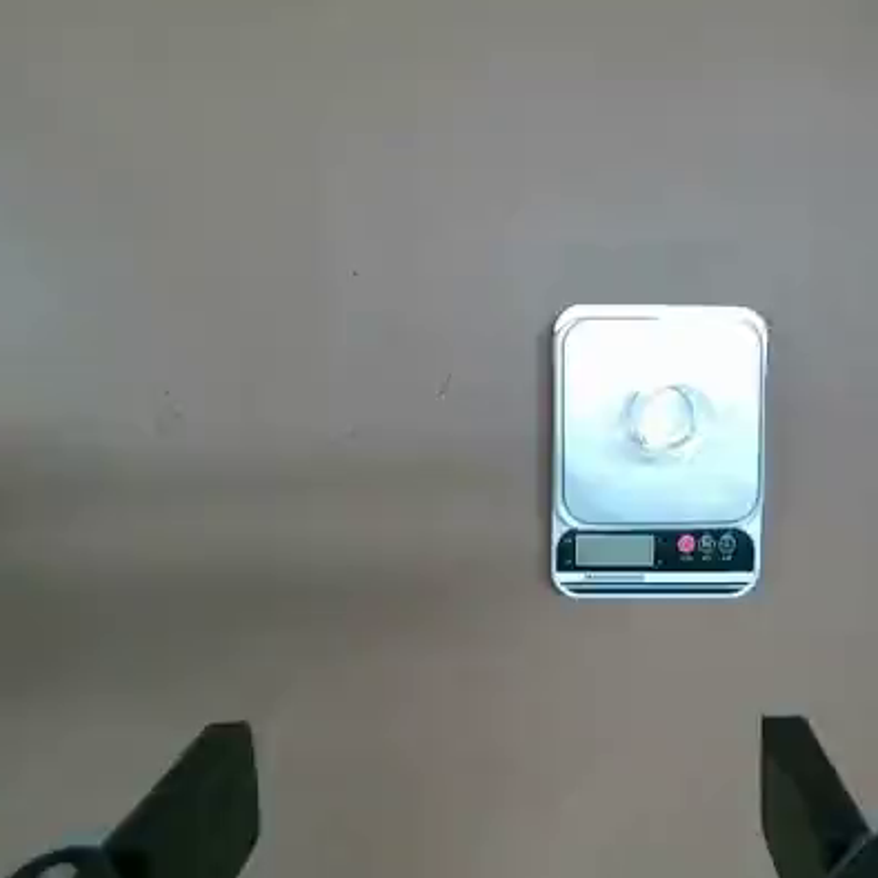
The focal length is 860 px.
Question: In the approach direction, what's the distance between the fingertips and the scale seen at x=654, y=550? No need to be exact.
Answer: 0.44 m

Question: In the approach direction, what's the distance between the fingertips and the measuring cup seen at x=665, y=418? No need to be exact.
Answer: 0.43 m

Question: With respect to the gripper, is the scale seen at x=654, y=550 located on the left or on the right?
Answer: Right

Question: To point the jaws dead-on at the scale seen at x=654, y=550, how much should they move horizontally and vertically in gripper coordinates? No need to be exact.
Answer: 0.07 m right; 0.09 m down

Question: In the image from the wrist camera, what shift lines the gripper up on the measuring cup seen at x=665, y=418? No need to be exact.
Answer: 0.08 m right; 0.01 m up

